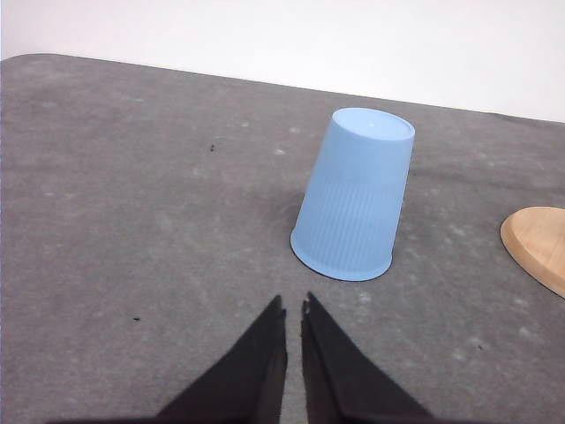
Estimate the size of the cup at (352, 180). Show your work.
Actual size ≈ 12.7 cm
Edge pixels: (335, 278), (366, 109)
Apparent size = sqrt((366 - 335)^2 + (278 - 109)^2) = 172 px
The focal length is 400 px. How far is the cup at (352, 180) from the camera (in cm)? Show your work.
Depth = focal length * actual size / apparent size = 400 * 12.7 / 172 = 29.5 cm
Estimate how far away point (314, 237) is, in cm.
30.0
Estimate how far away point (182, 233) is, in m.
0.322
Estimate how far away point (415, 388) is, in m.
0.234
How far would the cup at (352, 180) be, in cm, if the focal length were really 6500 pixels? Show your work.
Depth = focal length * actual size / apparent size = 6500 * 12.7 / 172 = 479.9 cm
